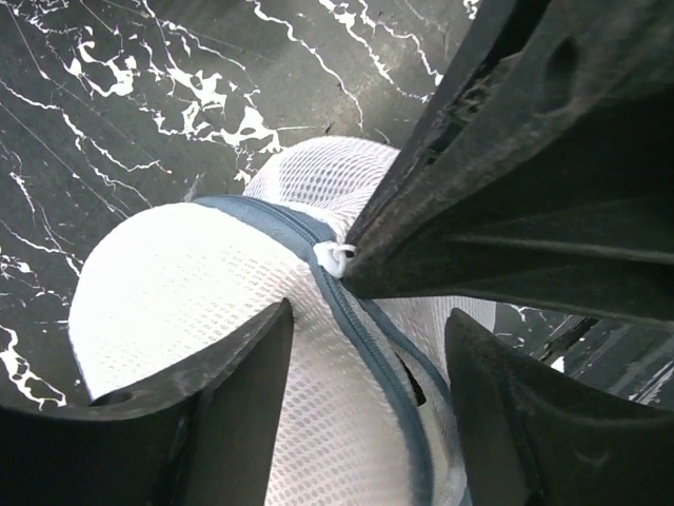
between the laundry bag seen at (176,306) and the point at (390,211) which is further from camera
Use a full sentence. Of the laundry bag seen at (176,306) and the point at (390,211), the one farther from the camera is the laundry bag seen at (176,306).
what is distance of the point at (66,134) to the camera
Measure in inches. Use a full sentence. The camera sees the point at (66,134) at a depth of 11.7 inches.
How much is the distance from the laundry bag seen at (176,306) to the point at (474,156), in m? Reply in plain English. Straight-line distance, the laundry bag seen at (176,306) to the point at (474,156): 0.121 metres.
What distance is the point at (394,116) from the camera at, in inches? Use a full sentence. The camera sees the point at (394,116) at a depth of 11.4 inches.
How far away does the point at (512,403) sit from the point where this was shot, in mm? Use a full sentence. Relative to the camera, the point at (512,403) sits at a depth of 74 millimetres.
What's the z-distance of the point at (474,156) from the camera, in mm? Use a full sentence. Along the camera's viewing axis, the point at (474,156) is 71 millimetres out.
